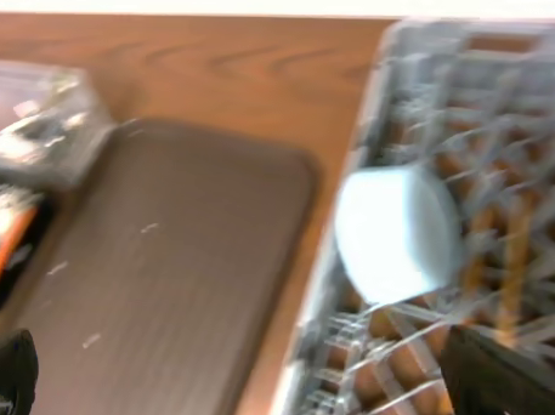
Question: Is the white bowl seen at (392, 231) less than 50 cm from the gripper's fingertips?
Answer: yes

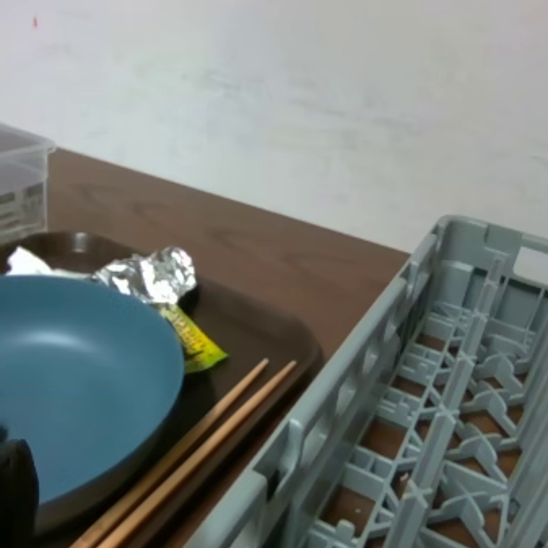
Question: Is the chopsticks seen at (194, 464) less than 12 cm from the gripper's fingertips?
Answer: no

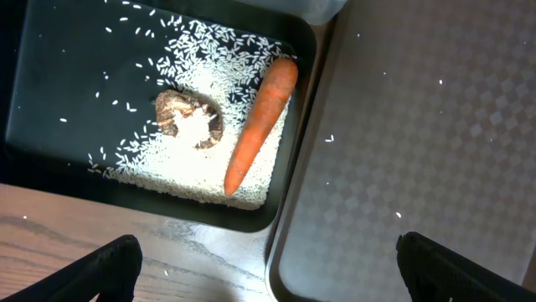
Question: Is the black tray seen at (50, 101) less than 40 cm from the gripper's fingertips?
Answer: yes

